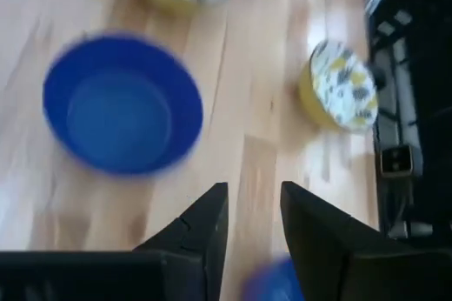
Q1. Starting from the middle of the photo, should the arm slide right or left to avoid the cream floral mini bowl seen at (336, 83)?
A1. Left

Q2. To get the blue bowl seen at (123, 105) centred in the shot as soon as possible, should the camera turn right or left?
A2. Left

